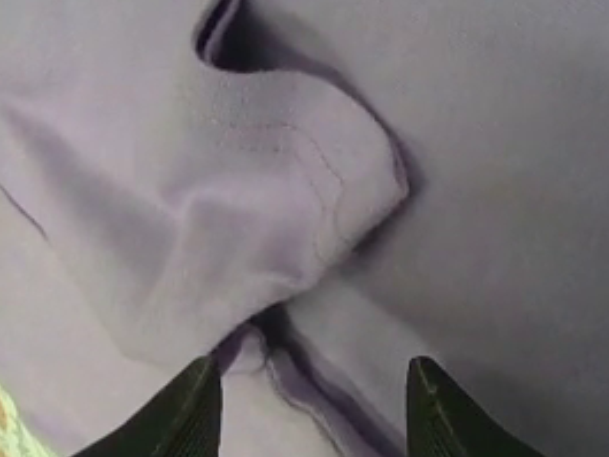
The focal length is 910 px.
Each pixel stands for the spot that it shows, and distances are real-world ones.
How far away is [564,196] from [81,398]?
0.701ft

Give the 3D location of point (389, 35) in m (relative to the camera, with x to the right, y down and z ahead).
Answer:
(0.014, -0.032, 0.150)

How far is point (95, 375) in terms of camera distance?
28.8 cm

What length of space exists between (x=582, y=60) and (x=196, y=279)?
0.096 metres

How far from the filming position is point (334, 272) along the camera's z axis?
0.178 m

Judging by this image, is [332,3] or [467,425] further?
[332,3]

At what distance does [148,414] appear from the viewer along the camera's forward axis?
0.116 metres

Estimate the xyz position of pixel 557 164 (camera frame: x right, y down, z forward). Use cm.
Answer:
(3.6, -0.9, 12.9)

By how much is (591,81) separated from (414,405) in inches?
2.04

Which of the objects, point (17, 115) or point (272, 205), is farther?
point (17, 115)

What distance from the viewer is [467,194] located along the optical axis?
0.144m

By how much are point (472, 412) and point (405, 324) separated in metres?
0.049

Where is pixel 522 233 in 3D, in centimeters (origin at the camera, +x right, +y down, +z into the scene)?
(3.3, 0.1, 13.7)

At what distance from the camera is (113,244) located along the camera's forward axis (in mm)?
225

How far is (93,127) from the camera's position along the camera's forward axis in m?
0.243

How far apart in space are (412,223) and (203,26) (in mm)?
57

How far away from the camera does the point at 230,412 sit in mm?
222

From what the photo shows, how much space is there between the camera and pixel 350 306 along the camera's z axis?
176mm

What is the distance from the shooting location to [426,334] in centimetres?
16.0

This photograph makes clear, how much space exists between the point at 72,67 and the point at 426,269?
13.0cm

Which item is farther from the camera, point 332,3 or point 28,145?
point 28,145

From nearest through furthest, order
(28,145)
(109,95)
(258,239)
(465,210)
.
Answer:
(465,210) → (258,239) → (109,95) → (28,145)

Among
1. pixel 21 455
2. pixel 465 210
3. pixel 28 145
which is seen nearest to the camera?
pixel 465 210
